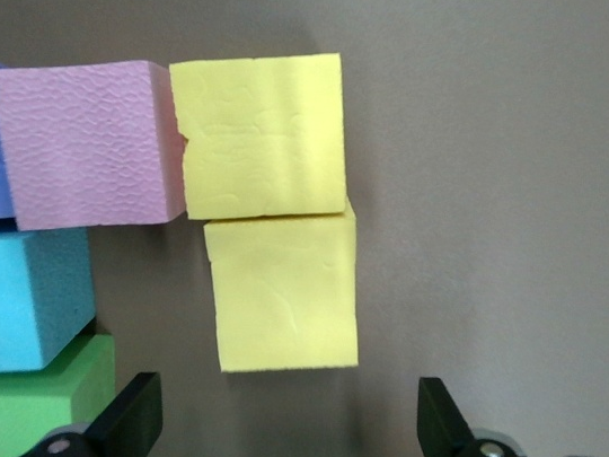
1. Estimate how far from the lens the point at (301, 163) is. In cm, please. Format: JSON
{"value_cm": 16.5}
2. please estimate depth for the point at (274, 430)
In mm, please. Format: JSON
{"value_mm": 255}
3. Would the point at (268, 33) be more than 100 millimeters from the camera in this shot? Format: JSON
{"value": true}
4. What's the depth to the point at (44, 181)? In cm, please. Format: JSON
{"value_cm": 16.7}
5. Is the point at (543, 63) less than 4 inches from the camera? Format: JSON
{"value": false}
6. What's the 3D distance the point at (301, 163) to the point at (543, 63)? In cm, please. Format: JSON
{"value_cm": 13.6}
